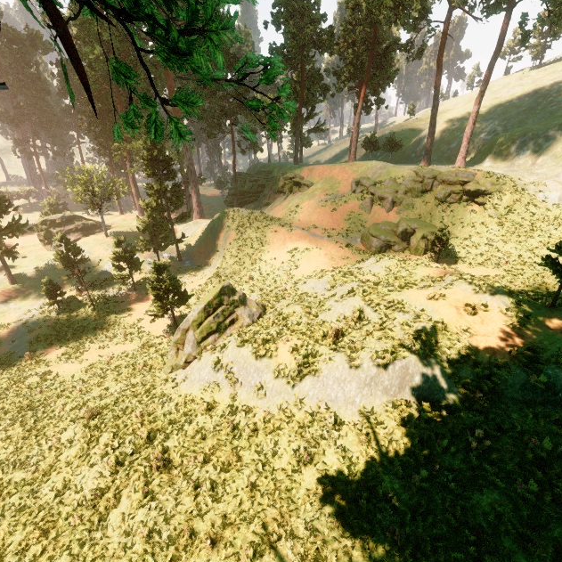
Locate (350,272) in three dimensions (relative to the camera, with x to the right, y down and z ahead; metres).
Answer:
(5.06, -0.58, 20.75)

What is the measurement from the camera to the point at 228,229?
35368mm

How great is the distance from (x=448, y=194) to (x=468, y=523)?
1173 inches

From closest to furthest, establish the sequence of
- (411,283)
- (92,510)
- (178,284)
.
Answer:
(92,510), (411,283), (178,284)

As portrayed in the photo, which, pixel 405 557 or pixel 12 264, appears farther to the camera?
pixel 12 264

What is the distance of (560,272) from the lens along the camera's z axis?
10904 millimetres

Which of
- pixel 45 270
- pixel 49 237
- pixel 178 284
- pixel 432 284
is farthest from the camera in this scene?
pixel 49 237

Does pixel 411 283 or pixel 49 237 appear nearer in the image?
pixel 411 283

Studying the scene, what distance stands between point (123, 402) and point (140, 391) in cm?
98

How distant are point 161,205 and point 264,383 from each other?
92.6 feet

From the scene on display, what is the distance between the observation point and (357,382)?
1084cm

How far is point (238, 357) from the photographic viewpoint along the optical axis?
1377cm

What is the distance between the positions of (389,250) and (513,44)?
237 feet

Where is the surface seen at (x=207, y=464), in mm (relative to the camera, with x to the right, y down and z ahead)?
(-2589, 6508, 10136)

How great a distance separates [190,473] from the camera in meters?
9.96

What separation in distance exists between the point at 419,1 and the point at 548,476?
4506 cm

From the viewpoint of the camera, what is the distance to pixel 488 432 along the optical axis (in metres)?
8.54

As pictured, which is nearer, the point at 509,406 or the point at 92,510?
the point at 509,406

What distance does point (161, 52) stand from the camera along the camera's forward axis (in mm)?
1837

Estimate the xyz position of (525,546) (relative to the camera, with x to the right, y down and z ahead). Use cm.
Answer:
(533, 580, 626)

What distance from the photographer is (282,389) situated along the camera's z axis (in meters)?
12.1

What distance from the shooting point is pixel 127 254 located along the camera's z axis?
28.7 meters

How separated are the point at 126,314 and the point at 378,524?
1022 inches
